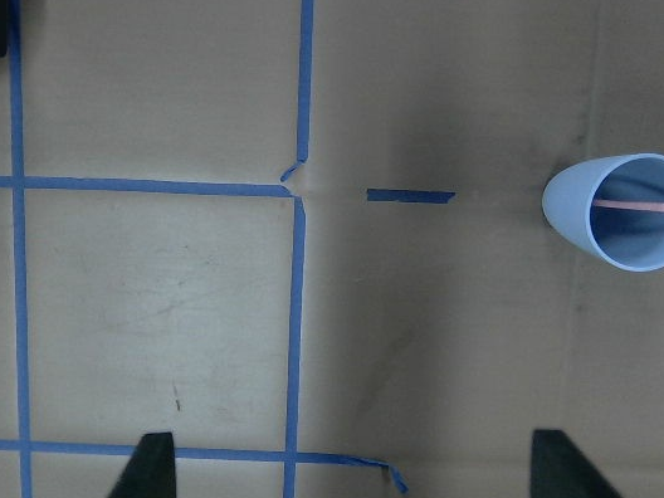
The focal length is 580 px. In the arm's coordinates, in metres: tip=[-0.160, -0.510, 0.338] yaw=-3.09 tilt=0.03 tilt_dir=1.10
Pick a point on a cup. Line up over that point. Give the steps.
Cup: pixel (636, 240)
Spot straight below the gripper: (331, 243)
Offset right in the picture ≈ 0.228 m
Offset up in the picture ≈ 0.009 m
Picture right, in the arm's axes = (cos(yaw), sin(yaw)) = (cos(-3.09), sin(-3.09)) = (-0.999, -0.052)
Picture up, in the arm's axes = (-sin(yaw), cos(yaw)) = (0.052, -0.999)
Move = offset right · picture right + offset up · picture up = 0.228 · (-0.999, -0.052) + 0.009 · (0.052, -0.999) = (-0.227, -0.021) m
New position = tip + move = (-0.160, -0.510) + (-0.227, -0.021) = (-0.387, -0.531) m
Distance to move = √((-0.227)² + (-0.021)²) = 0.228 m
Lined up to begin with (within 0.02 m)? 0.228 ≥ 0.02, so no
